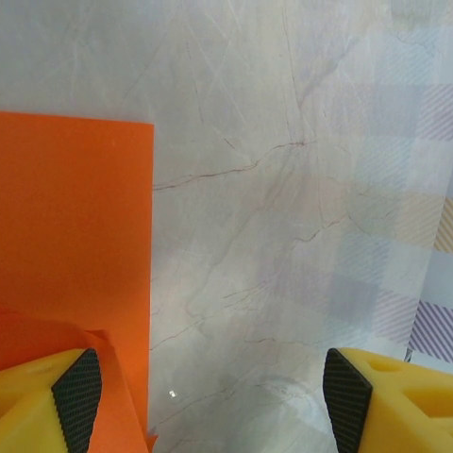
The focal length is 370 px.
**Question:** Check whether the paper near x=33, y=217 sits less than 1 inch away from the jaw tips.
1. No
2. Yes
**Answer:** 1

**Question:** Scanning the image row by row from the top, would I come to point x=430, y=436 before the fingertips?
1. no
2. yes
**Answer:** 1

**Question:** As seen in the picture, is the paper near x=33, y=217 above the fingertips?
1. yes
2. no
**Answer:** 1

